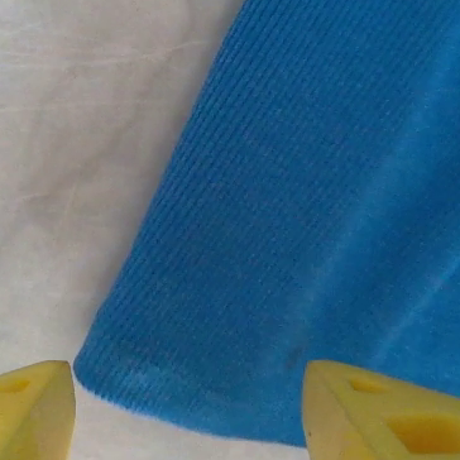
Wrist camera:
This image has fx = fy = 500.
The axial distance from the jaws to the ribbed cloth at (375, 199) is 38 millimetres.
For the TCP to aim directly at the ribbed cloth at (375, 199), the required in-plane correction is 45 millimetres to the right and 21 millimetres up.
